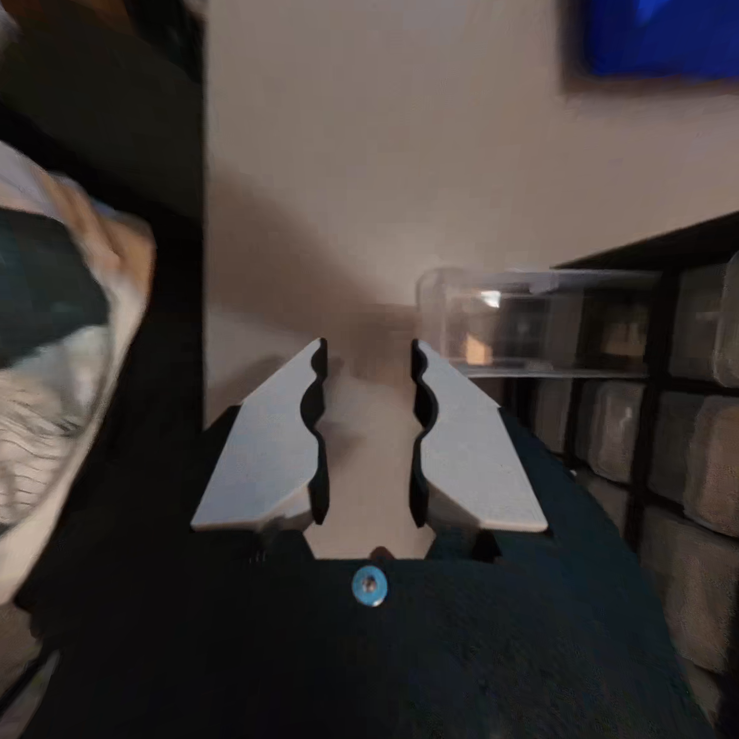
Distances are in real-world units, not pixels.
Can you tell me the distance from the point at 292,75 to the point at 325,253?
0.400 feet

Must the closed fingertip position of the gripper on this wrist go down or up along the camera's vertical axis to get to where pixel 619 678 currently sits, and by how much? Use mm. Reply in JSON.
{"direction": "down", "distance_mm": 55}

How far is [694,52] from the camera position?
236 millimetres

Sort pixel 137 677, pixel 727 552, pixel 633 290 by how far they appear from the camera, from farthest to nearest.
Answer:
pixel 633 290, pixel 727 552, pixel 137 677

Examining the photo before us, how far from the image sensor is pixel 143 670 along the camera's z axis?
0.041 metres

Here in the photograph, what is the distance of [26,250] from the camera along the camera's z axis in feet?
0.663

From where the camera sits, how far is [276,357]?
23.3 centimetres

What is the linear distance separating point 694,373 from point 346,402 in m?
0.198

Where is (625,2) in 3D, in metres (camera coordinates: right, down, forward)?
(0.175, -0.251, 0.212)

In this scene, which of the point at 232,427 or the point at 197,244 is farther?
the point at 197,244

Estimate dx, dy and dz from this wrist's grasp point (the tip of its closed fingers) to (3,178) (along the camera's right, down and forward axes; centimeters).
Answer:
(-24.6, -11.4, 5.5)

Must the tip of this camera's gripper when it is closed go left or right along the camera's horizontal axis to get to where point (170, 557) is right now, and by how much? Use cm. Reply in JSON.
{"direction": "left", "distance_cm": 3.6}

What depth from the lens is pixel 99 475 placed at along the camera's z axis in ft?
0.867

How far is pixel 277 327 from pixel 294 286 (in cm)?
3.3

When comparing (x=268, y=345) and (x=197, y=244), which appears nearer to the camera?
(x=268, y=345)

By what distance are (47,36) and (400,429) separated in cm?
38.3

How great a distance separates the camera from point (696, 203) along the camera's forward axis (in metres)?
0.283

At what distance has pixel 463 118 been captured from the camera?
0.788 ft

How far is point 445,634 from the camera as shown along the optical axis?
0.146 feet

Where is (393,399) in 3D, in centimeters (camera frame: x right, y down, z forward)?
(2.0, 2.5, 25.2)

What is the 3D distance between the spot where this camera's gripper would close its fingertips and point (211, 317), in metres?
0.136

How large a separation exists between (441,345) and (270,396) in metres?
0.120

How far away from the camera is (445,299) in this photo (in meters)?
0.196

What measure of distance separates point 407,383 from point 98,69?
0.326m

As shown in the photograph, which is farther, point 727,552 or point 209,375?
point 209,375

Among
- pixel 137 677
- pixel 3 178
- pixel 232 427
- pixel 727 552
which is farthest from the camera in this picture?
pixel 3 178

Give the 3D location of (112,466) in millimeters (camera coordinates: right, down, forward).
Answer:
(-220, 83, 266)
